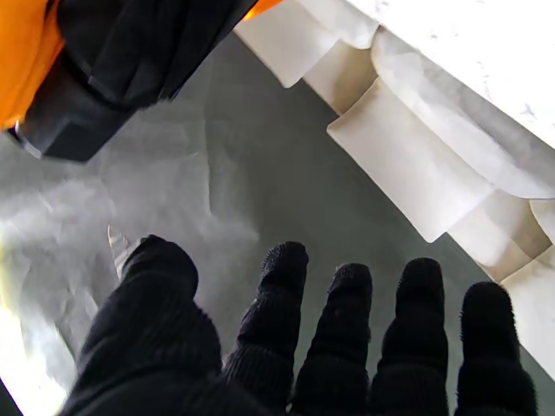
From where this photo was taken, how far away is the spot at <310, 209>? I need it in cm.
68 centimeters.
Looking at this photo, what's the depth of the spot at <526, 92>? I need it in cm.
32 centimeters.
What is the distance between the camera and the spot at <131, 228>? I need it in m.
0.82 meters.
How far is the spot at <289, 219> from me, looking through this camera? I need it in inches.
27 inches.
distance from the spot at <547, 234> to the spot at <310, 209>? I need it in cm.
41 centimeters.
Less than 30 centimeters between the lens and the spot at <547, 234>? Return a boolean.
False
